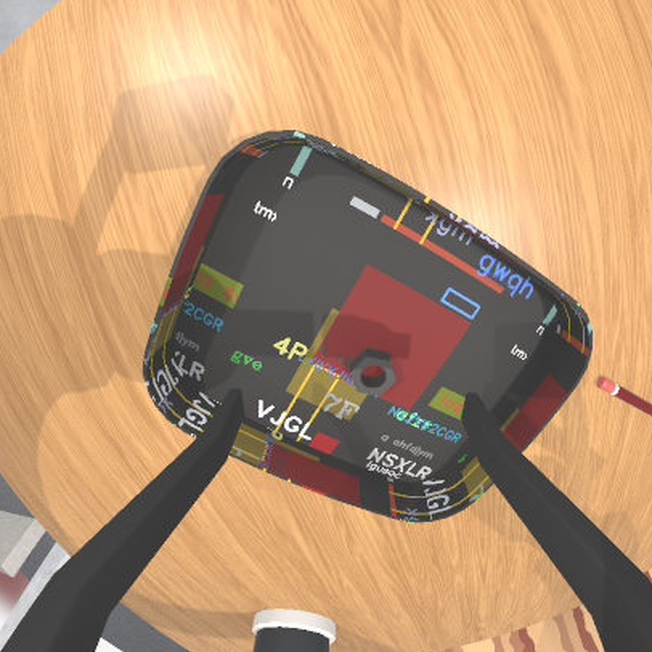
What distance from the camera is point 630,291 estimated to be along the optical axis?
154mm

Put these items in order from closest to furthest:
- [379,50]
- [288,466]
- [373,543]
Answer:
[379,50]
[288,466]
[373,543]

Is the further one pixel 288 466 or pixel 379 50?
pixel 288 466

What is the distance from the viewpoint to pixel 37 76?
0.417 ft

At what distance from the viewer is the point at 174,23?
12.0 centimetres

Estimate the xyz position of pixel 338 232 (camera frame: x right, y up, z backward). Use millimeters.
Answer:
(5, 41, -152)

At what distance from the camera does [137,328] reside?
180mm

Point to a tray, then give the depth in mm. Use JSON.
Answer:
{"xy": [336, 291], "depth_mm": 162}

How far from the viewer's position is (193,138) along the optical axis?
0.143 metres

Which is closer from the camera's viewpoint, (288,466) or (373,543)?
(288,466)

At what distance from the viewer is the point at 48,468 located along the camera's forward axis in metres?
0.241

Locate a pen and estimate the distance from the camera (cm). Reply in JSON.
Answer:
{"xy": [635, 400], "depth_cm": 17.2}

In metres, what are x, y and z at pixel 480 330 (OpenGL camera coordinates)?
(0.075, -0.003, -0.165)

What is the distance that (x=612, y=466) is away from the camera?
0.665ft

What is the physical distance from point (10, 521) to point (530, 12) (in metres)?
3.087

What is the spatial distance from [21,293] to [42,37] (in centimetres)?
16.5

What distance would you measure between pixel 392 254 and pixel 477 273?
0.136 ft

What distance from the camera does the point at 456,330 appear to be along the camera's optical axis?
0.543 ft

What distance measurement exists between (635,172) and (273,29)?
0.650 ft

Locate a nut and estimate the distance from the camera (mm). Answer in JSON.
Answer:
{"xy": [378, 381], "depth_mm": 172}
